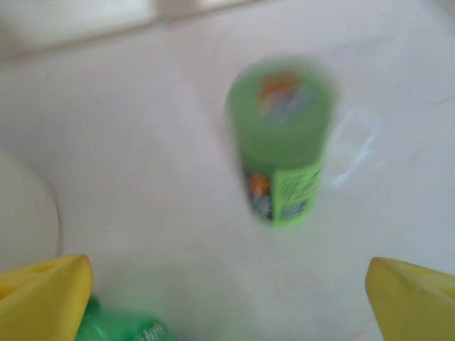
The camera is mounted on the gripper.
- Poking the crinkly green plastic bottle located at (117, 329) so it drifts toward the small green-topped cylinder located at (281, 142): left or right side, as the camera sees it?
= left
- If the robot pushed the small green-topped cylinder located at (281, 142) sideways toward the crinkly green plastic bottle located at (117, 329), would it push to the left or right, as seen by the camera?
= left
